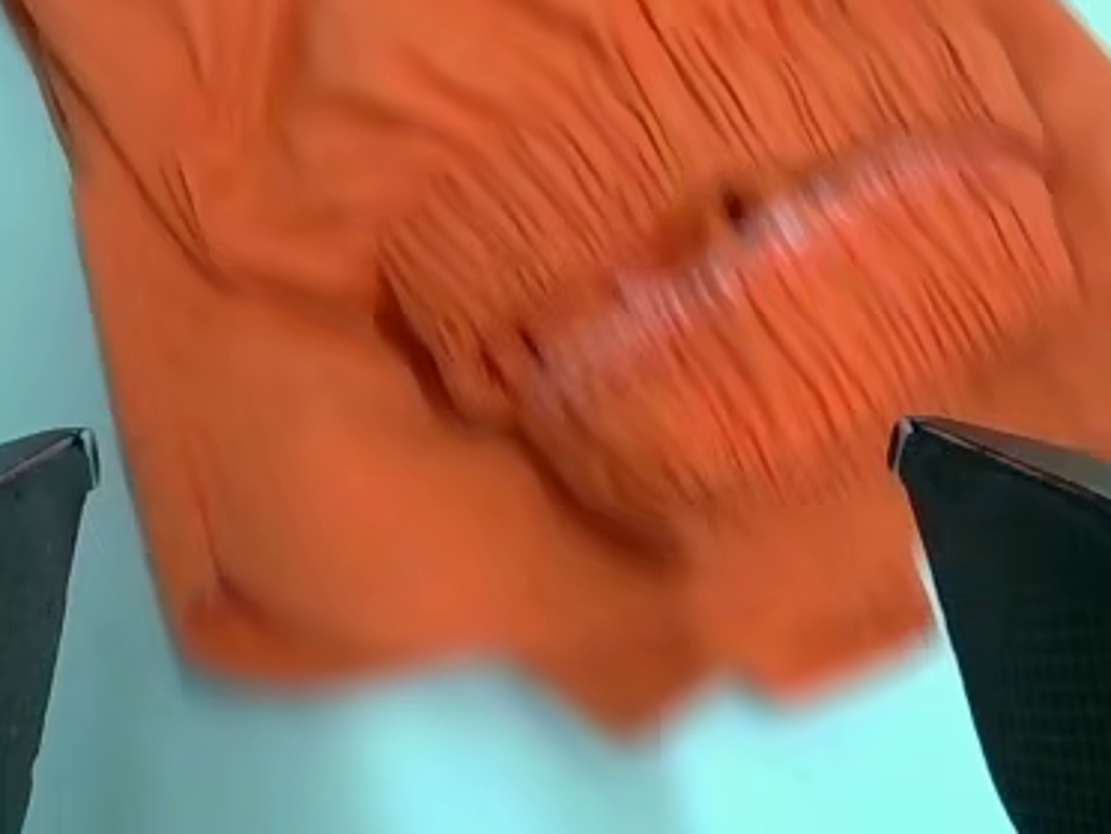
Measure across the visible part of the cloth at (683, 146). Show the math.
Real size ~ 16.8 cm
Endpoints: (108, 364), (1058, 5)
Size in pixels = sqrt((1058 - 108)**2 + (364 - 5)**2) = 1016 px
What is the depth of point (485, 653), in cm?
18.6
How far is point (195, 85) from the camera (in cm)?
18.8
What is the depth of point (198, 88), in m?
0.188
